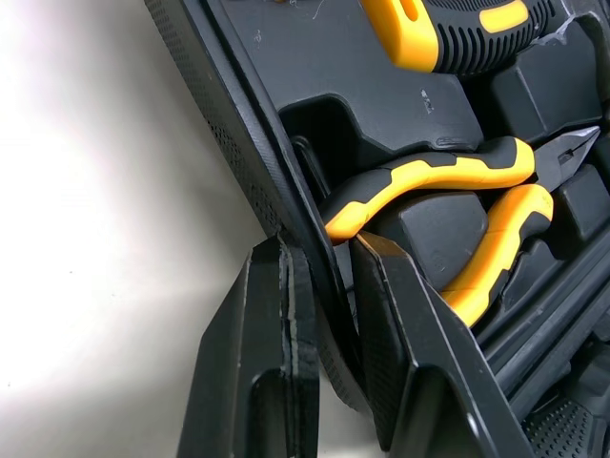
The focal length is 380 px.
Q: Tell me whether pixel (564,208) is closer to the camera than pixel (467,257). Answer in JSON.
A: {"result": false}
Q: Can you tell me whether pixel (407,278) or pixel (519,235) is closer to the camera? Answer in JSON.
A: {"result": "pixel (407,278)"}
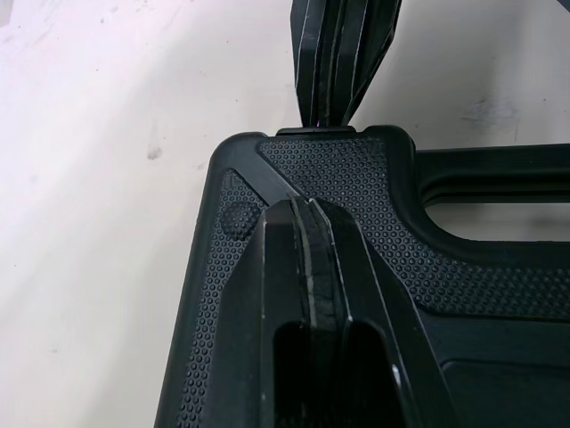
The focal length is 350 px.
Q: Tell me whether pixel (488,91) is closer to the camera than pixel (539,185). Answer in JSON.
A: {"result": false}
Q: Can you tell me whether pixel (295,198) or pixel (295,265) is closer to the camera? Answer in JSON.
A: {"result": "pixel (295,265)"}
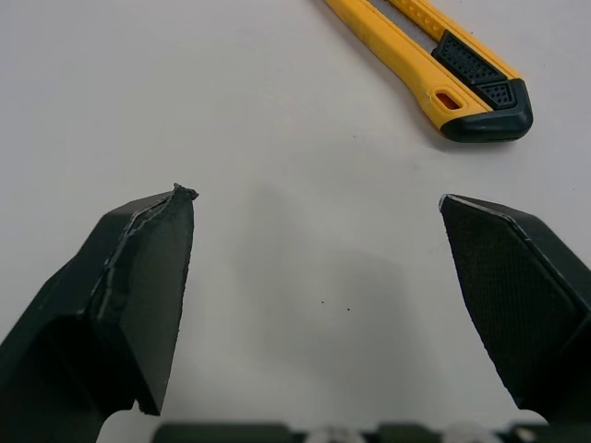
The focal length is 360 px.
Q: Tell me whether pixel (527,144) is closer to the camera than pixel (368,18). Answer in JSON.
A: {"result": true}
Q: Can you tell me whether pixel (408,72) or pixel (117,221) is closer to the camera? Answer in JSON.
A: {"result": "pixel (117,221)"}
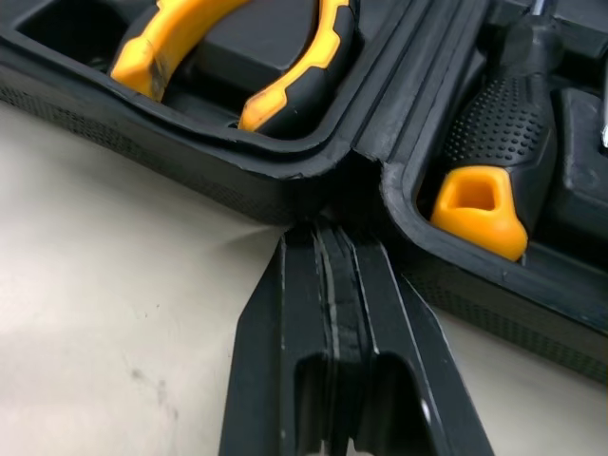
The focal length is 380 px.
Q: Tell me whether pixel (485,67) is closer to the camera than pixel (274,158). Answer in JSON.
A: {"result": false}
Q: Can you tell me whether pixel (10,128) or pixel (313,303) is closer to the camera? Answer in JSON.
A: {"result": "pixel (313,303)"}
